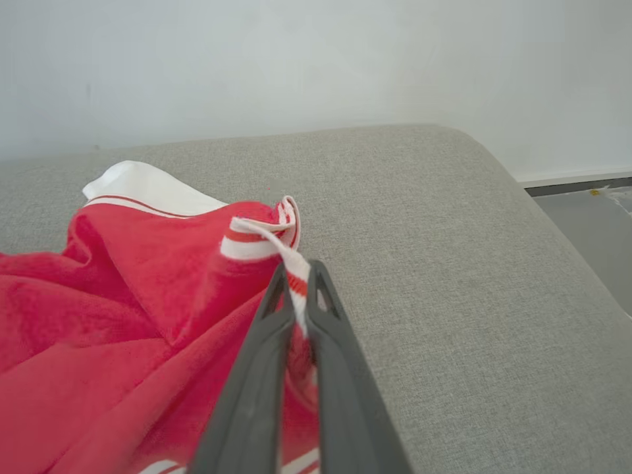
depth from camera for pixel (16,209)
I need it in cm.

28.1 centimeters

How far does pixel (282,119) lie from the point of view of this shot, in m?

0.549 meters

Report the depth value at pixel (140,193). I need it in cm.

26.0 centimeters

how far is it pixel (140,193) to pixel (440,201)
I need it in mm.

270 millimeters

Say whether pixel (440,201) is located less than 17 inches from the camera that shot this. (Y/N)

Y

